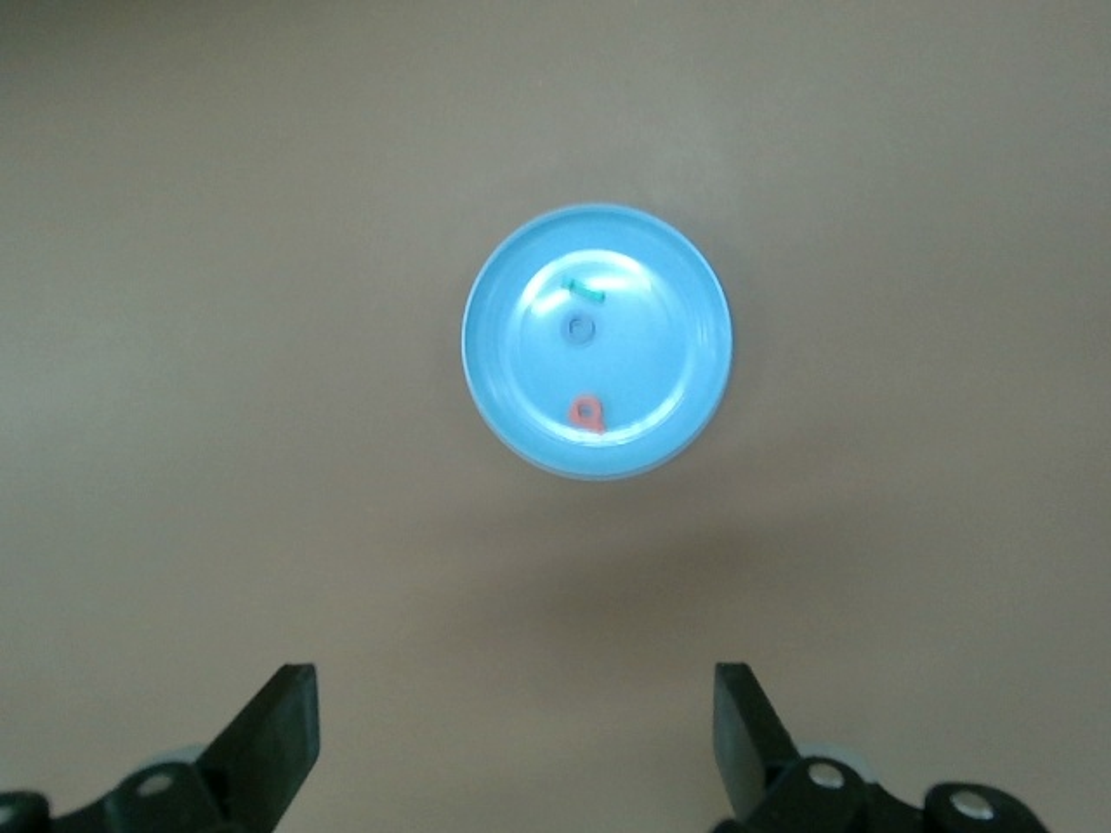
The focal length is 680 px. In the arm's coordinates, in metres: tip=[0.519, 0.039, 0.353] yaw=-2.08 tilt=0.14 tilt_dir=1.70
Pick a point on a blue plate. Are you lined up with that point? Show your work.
Blue plate: pixel (599, 334)
Spot straight below the gripper: (600, 425)
Error right in the image ≈ 0.000 m
Error up in the image ≈ 0.069 m
Image right, in the arm's axes = (cos(yaw), sin(yaw)) = (cos(-2.08), sin(-2.08)) = (-0.487, -0.873)
Image up, in the arm's axes = (-sin(yaw), cos(yaw)) = (0.873, -0.487)
Move = error right * image right + error up * image up = 0.000 * (-0.487, -0.873) + 0.069 * (0.873, -0.487) = (0.060, -0.034) m
Target = tip + move = (0.519, 0.039) + (0.060, -0.034) = (0.579, 0.005) m
Distance to move = sqrt(0.060^2 + (-0.034)^2) = 0.069 m
Lined up (within 0.02 m)? 0.069 >= 0.02, so no
